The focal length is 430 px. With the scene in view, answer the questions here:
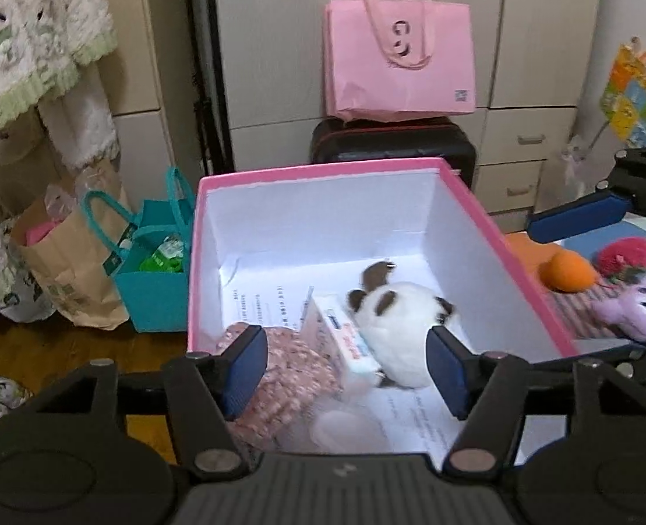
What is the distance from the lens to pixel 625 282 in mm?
385

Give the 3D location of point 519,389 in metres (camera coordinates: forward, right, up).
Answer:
(0.088, 0.044, -0.030)

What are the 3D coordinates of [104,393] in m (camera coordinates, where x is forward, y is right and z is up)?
(0.083, -0.048, -0.029)

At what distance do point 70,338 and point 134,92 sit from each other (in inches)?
29.01

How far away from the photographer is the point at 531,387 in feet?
0.304

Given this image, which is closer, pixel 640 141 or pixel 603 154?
pixel 640 141

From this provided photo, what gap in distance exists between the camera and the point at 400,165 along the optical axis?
358 mm

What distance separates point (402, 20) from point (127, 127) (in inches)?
29.76

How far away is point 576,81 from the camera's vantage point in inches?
42.07

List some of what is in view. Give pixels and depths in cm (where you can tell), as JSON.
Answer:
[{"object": "pink box", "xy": [326, 169], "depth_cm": 35.1}, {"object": "pink floral cloth", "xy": [294, 375], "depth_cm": 27.3}, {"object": "black suitcase", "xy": [390, 139], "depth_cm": 89.7}, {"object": "small carton", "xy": [346, 340], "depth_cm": 30.0}, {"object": "teal bag", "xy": [151, 270]}, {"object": "red plush", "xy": [626, 256], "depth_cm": 36.9}]

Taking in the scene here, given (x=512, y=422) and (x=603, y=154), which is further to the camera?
(x=603, y=154)

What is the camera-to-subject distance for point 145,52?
36.52 inches

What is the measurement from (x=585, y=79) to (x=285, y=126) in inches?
36.53

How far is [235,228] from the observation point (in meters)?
0.371

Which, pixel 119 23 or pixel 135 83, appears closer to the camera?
pixel 119 23

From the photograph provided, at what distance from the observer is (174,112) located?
1.097m

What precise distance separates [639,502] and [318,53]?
1.011m

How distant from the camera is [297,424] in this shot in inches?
9.66
